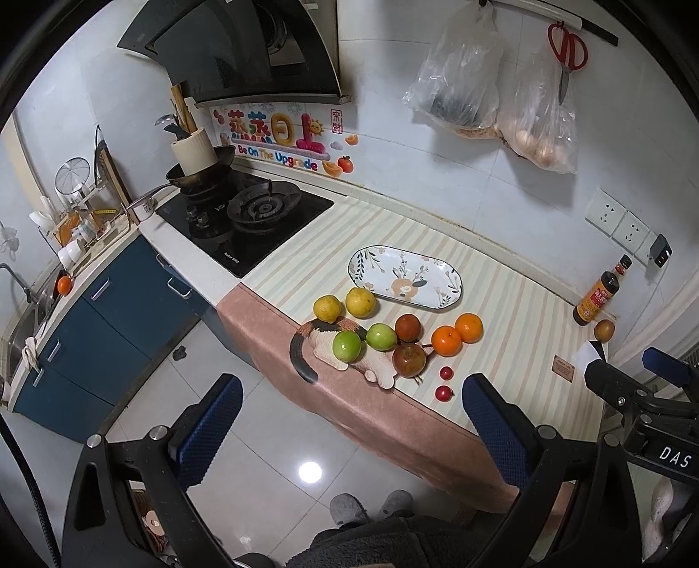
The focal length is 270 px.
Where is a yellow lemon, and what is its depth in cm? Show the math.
Pixel: (326, 308)
Endpoints: (317, 299), (338, 316)
Span in the image = sqrt((338 - 317)^2 + (316 - 299)^2) = 27 px
True span ≈ 5.6 cm
Distance = focal length * true span / span in the image = 270 * 5.6 / 27 = 56.0 cm
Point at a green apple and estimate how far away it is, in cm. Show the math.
Pixel: (382, 338)
Endpoints: (369, 328), (393, 346)
Span in the image = sqrt((393 - 369)^2 + (346 - 328)^2) = 30 px
True span ≈ 5.9 cm
Distance = focal length * true span / span in the image = 270 * 5.9 / 30 = 53.1 cm
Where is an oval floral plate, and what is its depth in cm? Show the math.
Pixel: (399, 275)
Endpoints: (349, 262), (462, 290)
Span in the image = sqrt((462 - 349)^2 + (290 - 262)^2) = 116 px
True span ≈ 28.2 cm
Distance = focal length * true span / span in the image = 270 * 28.2 / 116 = 65.6 cm
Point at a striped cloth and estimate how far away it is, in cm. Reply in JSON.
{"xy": [530, 326], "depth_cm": 56.0}
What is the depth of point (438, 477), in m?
0.466
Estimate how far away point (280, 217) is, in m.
0.761
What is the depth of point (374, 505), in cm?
91.7
